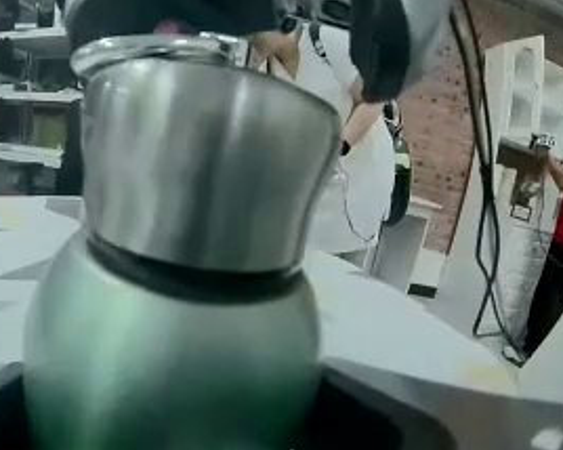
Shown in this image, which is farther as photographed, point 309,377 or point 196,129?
point 309,377

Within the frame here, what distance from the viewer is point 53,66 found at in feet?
6.335

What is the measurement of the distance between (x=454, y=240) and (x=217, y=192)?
2919 millimetres

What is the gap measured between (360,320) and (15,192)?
8.563ft

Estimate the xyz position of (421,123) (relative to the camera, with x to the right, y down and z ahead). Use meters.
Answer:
(1.080, -0.736, 2.417)

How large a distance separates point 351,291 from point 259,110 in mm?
322

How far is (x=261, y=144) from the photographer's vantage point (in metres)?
0.052

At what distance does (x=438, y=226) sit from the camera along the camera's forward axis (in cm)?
258.3

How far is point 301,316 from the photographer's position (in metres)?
0.070

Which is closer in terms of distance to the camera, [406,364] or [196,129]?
[196,129]

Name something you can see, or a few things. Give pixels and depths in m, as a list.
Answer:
- travel cup [171,373]: 0.050 m
- steel lid [200,175]: 0.049 m

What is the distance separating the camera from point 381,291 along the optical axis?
0.368 m

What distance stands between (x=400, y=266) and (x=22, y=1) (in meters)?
3.216

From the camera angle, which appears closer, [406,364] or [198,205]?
[198,205]

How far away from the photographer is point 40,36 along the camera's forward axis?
1408 millimetres

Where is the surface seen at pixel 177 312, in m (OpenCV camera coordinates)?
(-0.017, 0.015, 0.050)

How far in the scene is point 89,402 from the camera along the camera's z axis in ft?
0.161

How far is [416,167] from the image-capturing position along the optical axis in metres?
2.482
